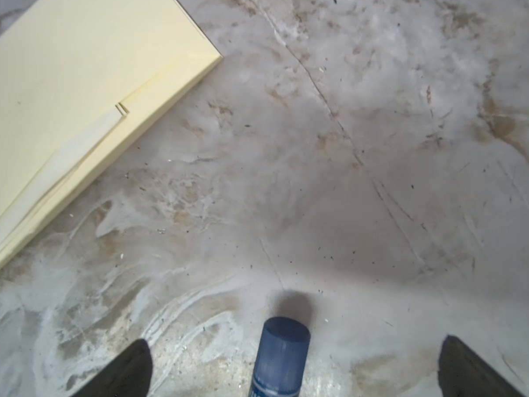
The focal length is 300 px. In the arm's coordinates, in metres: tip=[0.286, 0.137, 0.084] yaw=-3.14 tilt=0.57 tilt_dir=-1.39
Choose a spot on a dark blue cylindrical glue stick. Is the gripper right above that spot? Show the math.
Dark blue cylindrical glue stick: at (286, 336)
Going straight down, the gripper lands at: (307, 293)
Offset right in the picture ≈ -0.009 m
Offset up in the picture ≈ -0.015 m
Picture right, in the arm's axes = (cos(yaw), sin(yaw)) = (cos(-3.14), sin(-3.14)) = (-1.000, -0.002)
Picture up, in the arm's axes = (-sin(yaw), cos(yaw)) = (0.002, -1.000)
Move = offset right × picture right + offset up × picture up = -0.009 × (-1.000, -0.002) + (-0.015) × (0.002, -1.000) = (0.009, 0.015) m
Goal = tip + move = (0.286, 0.137) + (0.009, 0.015) = (0.295, 0.152) m
Length of the move = √(0.009² + 0.015²) = 0.017 m
Lined up (within 0.02 m)? 0.017 < 0.02, so yes
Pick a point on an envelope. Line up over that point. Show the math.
Envelope: at (93, 63)
Going straight down, the gripper lands at: (307, 293)
Offset right in the picture ≈ -0.133 m
Offset up in the picture ≈ 0.129 m
Picture right, in the arm's axes = (cos(yaw), sin(yaw)) = (cos(-3.14), sin(-3.14)) = (-1.000, -0.002)
Picture up, in the arm's axes = (-sin(yaw), cos(yaw)) = (0.002, -1.000)
Move = offset right × picture right + offset up × picture up = -0.133 × (-1.000, -0.002) + 0.129 × (0.002, -1.000) = (0.133, -0.129) m
Goal = tip + move = (0.286, 0.137) + (0.133, -0.129) = (0.419, 0.008) m
Length of the move = √(0.133² + (-0.129)²) = 0.185 m
Lined up already (within 0.02 m)? 0.185 ≥ 0.02, so no
